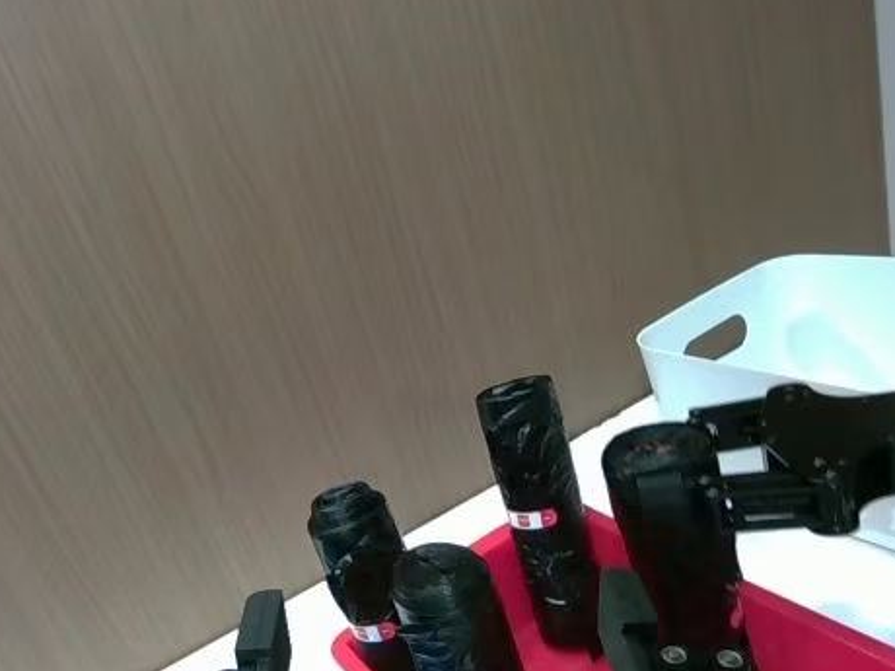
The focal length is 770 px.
[request] What's the black roll at (518, 411)'s width (metres)?
[reply] around 0.043 m
[request] I'd like the real length of the black roll at (518, 411), please. In metres, please.
[reply] around 0.158 m
[request] Need depth of the black roll at (518, 411) from the camera. In metres, please.
[reply] around 0.424 m
